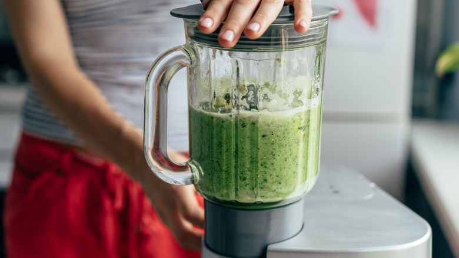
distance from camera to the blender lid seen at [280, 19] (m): 0.679
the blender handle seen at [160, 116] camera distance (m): 0.753
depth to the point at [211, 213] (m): 0.785
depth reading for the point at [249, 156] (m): 0.715
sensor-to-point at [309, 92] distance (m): 0.724
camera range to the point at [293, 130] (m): 0.713
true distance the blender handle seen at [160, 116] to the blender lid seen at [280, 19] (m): 0.166
